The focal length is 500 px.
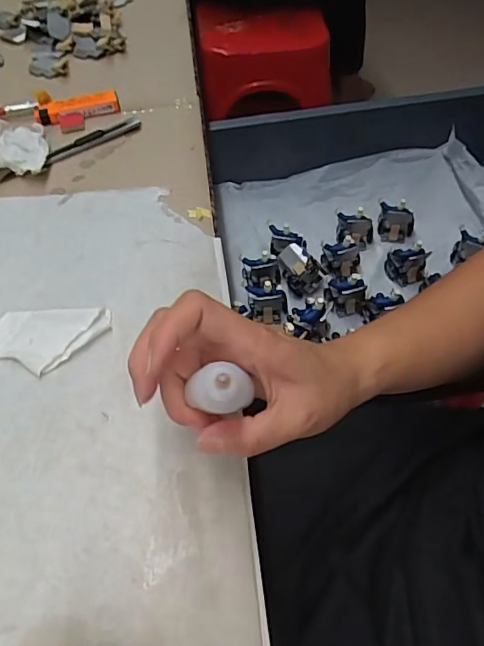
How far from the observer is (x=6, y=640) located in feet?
0.77

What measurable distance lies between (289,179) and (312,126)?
8.0 cm

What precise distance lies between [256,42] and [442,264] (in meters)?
0.62

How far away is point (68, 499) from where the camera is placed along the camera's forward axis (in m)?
0.27

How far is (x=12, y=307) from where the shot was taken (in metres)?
0.36

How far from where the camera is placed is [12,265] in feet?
1.22

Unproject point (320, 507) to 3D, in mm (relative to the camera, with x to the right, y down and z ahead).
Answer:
(58, 136, 368)

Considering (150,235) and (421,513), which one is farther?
(150,235)

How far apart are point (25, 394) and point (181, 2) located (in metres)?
0.54

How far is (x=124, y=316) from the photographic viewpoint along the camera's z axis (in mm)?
344

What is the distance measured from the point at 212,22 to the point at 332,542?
118.6 centimetres

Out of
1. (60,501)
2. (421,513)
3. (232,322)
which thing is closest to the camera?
(232,322)

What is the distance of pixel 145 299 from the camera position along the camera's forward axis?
0.35m

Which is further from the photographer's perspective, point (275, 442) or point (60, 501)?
point (60, 501)

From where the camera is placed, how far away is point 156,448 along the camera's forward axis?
288 millimetres

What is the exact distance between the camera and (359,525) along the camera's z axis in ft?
1.17

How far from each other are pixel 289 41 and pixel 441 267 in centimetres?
62.9

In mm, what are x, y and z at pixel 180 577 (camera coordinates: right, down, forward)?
(-31, 127, 249)

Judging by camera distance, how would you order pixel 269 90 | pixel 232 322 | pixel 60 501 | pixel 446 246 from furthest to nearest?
pixel 269 90 → pixel 446 246 → pixel 60 501 → pixel 232 322

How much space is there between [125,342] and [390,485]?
21.3cm

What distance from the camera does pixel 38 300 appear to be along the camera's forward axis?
35.9 cm

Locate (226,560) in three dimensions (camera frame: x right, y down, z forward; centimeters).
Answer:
(-0.8, 12.0, 25.3)

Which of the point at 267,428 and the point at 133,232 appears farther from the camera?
the point at 133,232
